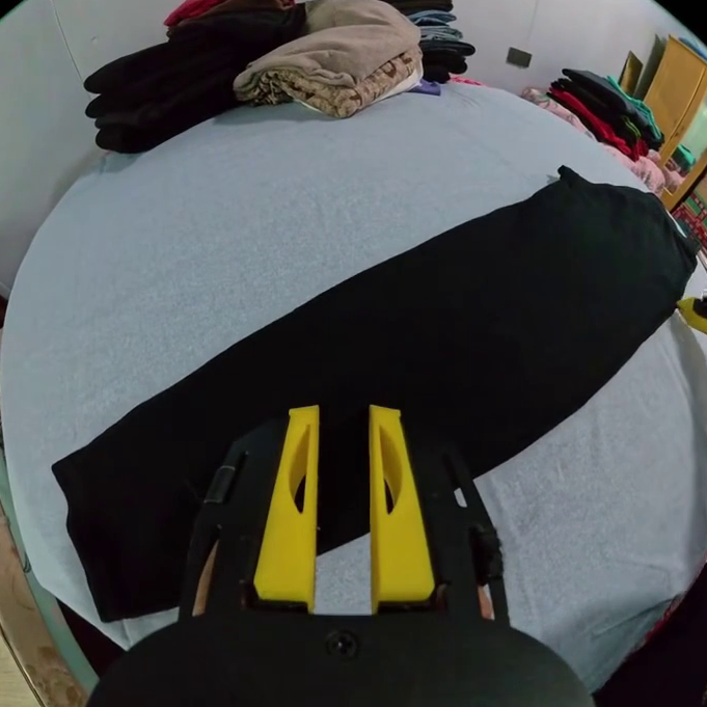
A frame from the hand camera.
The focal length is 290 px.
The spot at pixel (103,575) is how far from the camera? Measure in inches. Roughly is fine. 5 inches
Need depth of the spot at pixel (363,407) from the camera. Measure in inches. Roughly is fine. 7 inches
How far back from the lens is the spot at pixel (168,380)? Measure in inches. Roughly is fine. 8 inches
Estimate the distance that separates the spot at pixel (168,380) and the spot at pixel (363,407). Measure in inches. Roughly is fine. 6 inches
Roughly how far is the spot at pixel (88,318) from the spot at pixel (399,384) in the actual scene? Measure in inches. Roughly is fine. 13 inches
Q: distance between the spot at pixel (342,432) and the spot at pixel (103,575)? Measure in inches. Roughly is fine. 9 inches
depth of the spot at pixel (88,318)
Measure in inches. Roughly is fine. 9 inches
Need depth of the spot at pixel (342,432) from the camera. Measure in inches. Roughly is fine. 7 inches
